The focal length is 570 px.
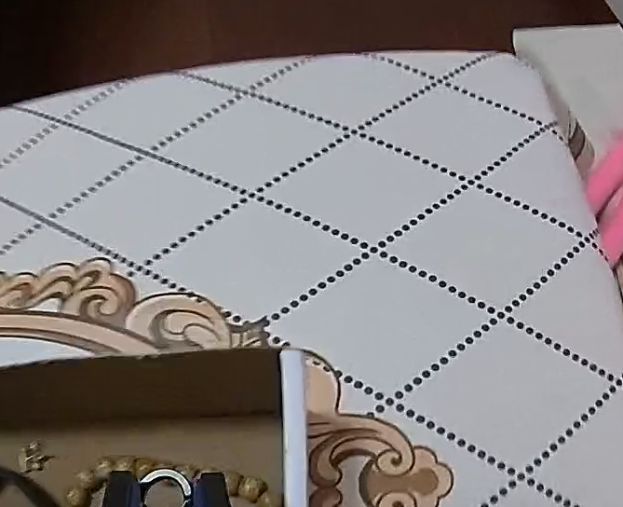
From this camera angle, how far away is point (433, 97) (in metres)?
0.302

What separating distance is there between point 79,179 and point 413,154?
17.3 centimetres

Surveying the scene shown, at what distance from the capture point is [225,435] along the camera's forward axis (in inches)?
8.57

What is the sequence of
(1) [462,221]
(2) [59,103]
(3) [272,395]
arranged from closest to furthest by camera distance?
1. (3) [272,395]
2. (1) [462,221]
3. (2) [59,103]

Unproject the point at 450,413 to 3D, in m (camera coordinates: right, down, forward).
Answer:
(0.058, 0.062, 0.223)

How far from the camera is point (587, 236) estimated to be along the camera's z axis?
26.0cm

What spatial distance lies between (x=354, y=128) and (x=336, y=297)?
9.5 cm

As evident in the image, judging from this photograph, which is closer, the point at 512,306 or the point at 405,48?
the point at 512,306

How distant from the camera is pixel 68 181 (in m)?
0.285

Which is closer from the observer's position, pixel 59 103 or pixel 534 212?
pixel 534 212

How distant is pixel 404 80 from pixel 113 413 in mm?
228

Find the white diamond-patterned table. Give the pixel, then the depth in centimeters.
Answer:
(450,289), 24.9 centimeters

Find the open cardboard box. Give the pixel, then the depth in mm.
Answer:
(296, 447), 149 mm

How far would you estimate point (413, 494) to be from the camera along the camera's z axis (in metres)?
0.208

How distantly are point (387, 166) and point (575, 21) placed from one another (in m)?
0.993

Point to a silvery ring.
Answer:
[168, 496]

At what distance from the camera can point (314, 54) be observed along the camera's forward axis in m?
0.958

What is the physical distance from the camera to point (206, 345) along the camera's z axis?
23.9cm

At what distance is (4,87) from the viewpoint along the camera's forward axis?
38.38 inches

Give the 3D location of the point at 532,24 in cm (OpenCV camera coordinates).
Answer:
(44.6, -44.5, 99.8)
